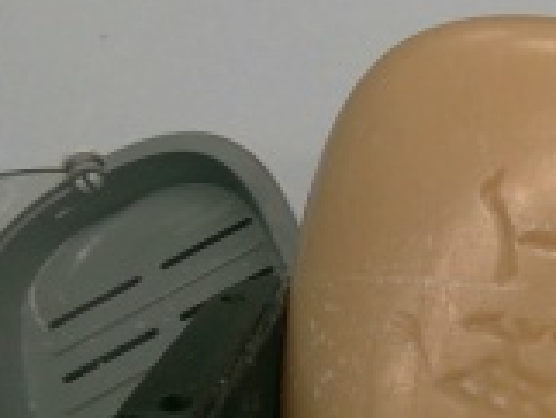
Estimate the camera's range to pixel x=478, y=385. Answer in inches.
Approximately 2.9 inches
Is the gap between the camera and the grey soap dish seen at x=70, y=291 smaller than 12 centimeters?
No
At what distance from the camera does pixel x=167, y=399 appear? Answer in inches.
Approximately 2.8 inches
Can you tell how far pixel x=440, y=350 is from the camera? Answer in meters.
Approximately 0.076 meters
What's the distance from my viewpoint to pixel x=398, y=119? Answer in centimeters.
Approximately 8.9 centimeters
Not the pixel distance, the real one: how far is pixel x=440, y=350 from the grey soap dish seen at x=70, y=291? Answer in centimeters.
Approximately 14.5 centimeters
